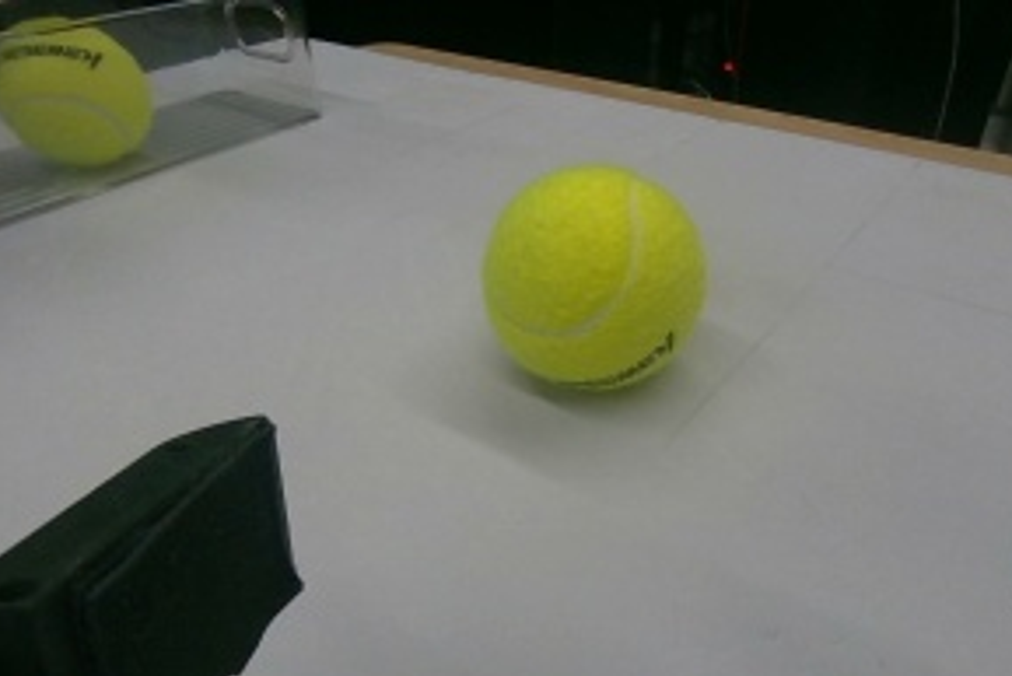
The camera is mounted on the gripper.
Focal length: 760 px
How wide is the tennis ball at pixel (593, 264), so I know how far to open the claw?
Approx. 2.4 in.
